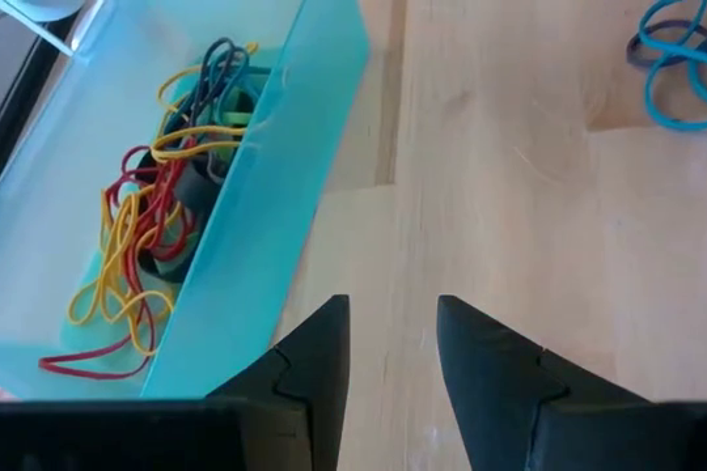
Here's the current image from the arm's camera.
Which horizontal and vertical shift centers the end effector on the bin at 266,209 (cm)? left 5.0 centimetres, then up 0.4 centimetres
Would the bin at 266,209 remain out ahead of the end effector after it moves 6.2 centimetres forward? Reply YES or NO. YES
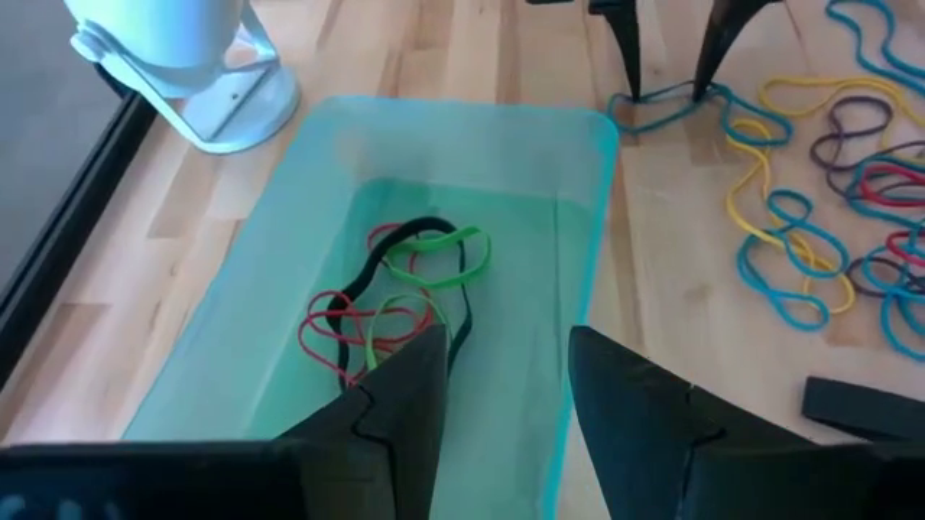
Would the bin at 578,202 remain out ahead of the end effector after it moves 9 centimetres forward? Reply YES or NO. YES
